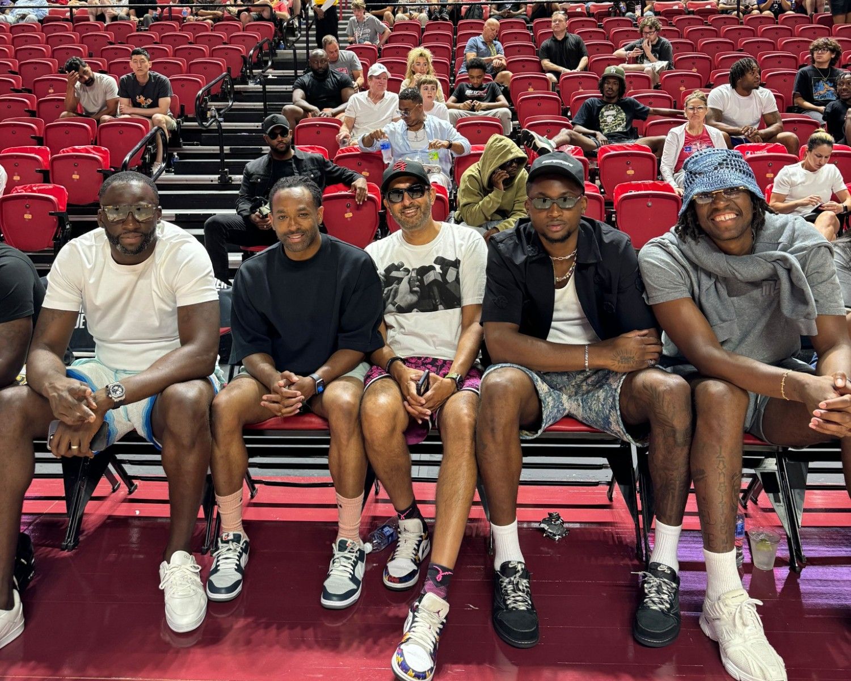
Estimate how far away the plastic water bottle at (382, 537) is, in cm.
289.5
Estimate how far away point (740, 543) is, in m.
2.77
